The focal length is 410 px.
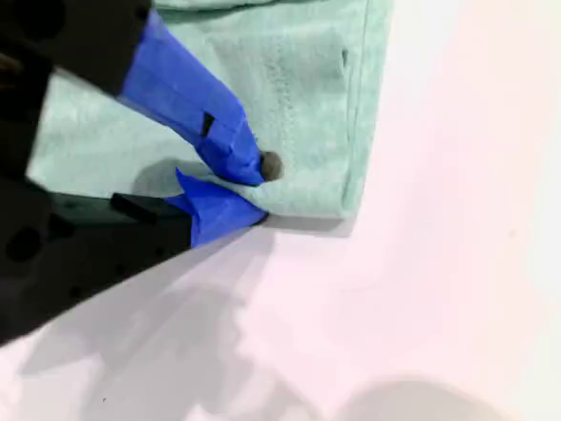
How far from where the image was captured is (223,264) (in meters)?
0.152

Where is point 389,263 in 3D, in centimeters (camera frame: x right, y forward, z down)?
(3.5, 12.8, 1.9)

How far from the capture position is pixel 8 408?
172 mm

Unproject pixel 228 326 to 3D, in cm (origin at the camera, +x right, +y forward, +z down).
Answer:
(-1.8, 14.5, 4.4)

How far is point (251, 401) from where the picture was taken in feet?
0.442

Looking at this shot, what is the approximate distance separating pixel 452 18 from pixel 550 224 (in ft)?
0.278

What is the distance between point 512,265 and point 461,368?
0.114 ft

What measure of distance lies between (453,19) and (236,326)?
0.457ft

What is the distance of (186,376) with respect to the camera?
146 millimetres

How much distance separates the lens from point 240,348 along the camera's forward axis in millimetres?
141

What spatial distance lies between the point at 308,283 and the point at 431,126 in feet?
0.233

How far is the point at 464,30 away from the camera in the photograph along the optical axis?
13.8 centimetres

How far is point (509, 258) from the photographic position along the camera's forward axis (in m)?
0.115

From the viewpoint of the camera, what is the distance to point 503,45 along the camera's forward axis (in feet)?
0.432

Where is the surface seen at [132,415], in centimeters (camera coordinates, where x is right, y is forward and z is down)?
(-5.0, 15.0, 7.8)

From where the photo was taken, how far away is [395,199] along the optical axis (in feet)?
0.434

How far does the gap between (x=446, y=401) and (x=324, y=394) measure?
3.5 centimetres

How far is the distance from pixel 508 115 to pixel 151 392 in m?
0.156
